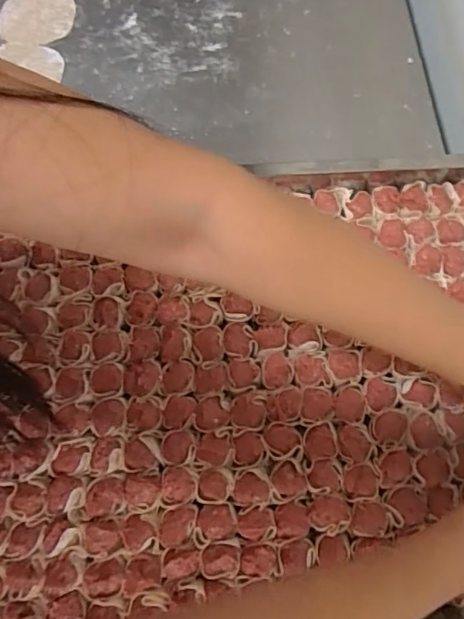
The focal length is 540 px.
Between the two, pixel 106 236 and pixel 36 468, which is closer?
pixel 106 236

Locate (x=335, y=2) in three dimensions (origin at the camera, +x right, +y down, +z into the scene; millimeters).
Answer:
(122, -361, 598)

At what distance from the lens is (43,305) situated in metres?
0.481

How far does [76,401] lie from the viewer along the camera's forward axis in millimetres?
464

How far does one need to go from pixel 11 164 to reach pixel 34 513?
32.1cm

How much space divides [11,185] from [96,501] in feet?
0.976

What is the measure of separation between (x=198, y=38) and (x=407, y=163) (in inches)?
11.19

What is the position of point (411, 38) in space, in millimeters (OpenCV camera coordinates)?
(204, -308, 576)

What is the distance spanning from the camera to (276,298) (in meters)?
0.302

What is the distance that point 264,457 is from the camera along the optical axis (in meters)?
0.449

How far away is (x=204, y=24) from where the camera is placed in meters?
0.593

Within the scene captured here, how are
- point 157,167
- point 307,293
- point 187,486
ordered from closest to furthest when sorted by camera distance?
point 157,167
point 307,293
point 187,486

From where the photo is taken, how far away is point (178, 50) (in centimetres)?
58.4

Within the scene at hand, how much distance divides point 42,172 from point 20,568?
0.337 m

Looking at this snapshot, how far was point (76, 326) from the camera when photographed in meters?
0.475

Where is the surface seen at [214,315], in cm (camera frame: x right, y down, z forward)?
(-1.5, 0.5, 47.8)

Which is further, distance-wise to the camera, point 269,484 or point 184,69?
point 184,69

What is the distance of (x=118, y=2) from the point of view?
1.975 ft

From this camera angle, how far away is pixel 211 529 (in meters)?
0.433

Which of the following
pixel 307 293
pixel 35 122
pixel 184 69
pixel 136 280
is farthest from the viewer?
pixel 184 69

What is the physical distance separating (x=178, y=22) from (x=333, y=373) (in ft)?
1.421

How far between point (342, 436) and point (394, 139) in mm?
315

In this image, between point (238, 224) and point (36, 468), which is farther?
point (36, 468)
